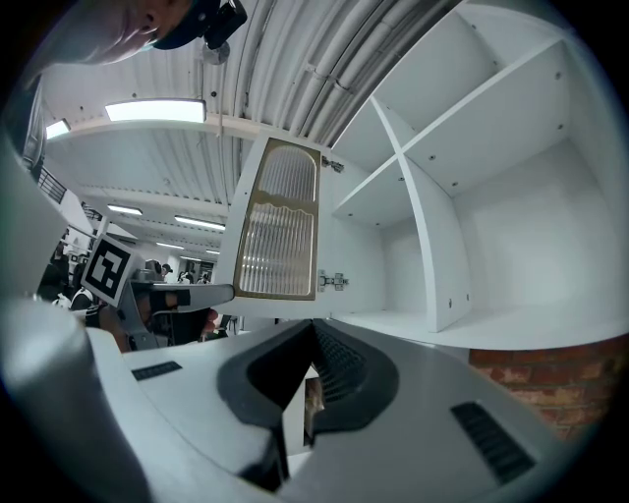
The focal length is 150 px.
[request] Give me the direct distance from the door at (x=281, y=237) to the spot at (x=371, y=200). (Unit: mm) A rough figure will do. Don't use digits.
[reply] two hundred seventy-two millimetres
[request] The spot at (x=359, y=215) and the door at (x=281, y=237): which one is nearer to the camera?
[reply] the door at (x=281, y=237)
[request] Guess how far the spot at (x=371, y=200) is from the lens. (Unit: mm) A rough figure will do. Don't use digits.
[reply] three hundred ninety millimetres
[request] Tell me the distance from the viewpoint to the spot at (x=219, y=149). (Unit: mm) A rough figure will do. Don't use digits.
[reply] one thousand four hundred eighty-three millimetres
[request] How long would a straight line from the spot at (x=277, y=116) to the spot at (x=359, y=215) be? (Unit: mm) A rough figure will do. Don't use digits.
[reply] one thousand four hundred eighty millimetres
[request] How far back from the lens is the spot at (x=193, y=151)? (Unit: mm) A rough figure will do. Don't use digits.
[reply] one thousand four hundred twenty-nine millimetres
[request] depth from camera for the spot at (x=277, y=116)
(Unit: mm) A rough figure will do. Don't use digits.
[reply] one thousand one hundred sixty-one millimetres
